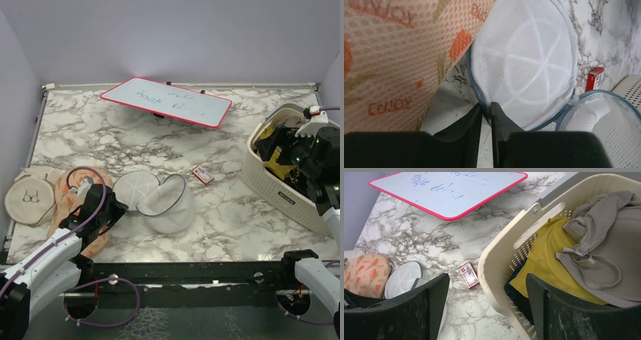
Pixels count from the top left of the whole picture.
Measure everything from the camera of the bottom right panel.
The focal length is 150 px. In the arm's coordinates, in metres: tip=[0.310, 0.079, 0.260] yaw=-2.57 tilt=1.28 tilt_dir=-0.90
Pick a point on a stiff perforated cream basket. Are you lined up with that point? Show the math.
Stiff perforated cream basket: at (498, 252)
Where the gripper would land if it went straight down: (513, 293)
Gap right in the picture ≈ -0.009 m
Gap up in the picture ≈ 0.054 m
Picture right, in the arm's axes = (cos(yaw), sin(yaw)) = (cos(-2.57), sin(-2.57)) = (-0.841, -0.541)
Picture up, in the arm's axes = (-sin(yaw), cos(yaw)) = (0.541, -0.841)
Move = gap right · picture right + gap up · picture up = -0.009 · (-0.841, -0.541) + 0.054 · (0.541, -0.841) = (0.037, -0.041) m
Target = tip + move = (0.310, 0.079) + (0.037, -0.041) = (0.347, 0.038) m
Length of the move = √(0.037² + (-0.041)²) = 0.055 m
Lined up (within 0.02 m)? 0.055 ≥ 0.02, so no
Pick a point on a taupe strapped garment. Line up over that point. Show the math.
Taupe strapped garment: at (613, 252)
Where the gripper would land if it went straight down: (513, 293)
Gap right in the picture ≈ 0.152 m
Gap up in the picture ≈ 0.044 m
Picture right, in the arm's axes = (cos(yaw), sin(yaw)) = (cos(-2.57), sin(-2.57)) = (-0.841, -0.541)
Picture up, in the arm's axes = (-sin(yaw), cos(yaw)) = (0.541, -0.841)
Move = gap right · picture right + gap up · picture up = 0.152 · (-0.841, -0.541) + 0.044 · (0.541, -0.841) = (-0.104, -0.119) m
Target = tip + move = (0.310, 0.079) + (-0.104, -0.119) = (0.206, -0.040) m
Length of the move = √((-0.104)² + (-0.119)²) = 0.158 m
Lined up before the move (within 0.02 m)? 0.158 ≥ 0.02, so no
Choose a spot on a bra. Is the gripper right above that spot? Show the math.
Bra: at (600, 224)
Where the gripper would land if it went straight down: (513, 293)
Gap right in the picture ≈ 0.140 m
Gap up in the picture ≈ 0.081 m
Picture right, in the arm's axes = (cos(yaw), sin(yaw)) = (cos(-2.57), sin(-2.57)) = (-0.841, -0.541)
Picture up, in the arm's axes = (-sin(yaw), cos(yaw)) = (0.541, -0.841)
Move = gap right · picture right + gap up · picture up = 0.140 · (-0.841, -0.541) + 0.081 · (0.541, -0.841) = (-0.074, -0.144) m
Target = tip + move = (0.310, 0.079) + (-0.074, -0.144) = (0.236, -0.065) m
Length of the move = √((-0.074)² + (-0.144)²) = 0.162 m
Lined up (within 0.02 m)? 0.162 ≥ 0.02, so no
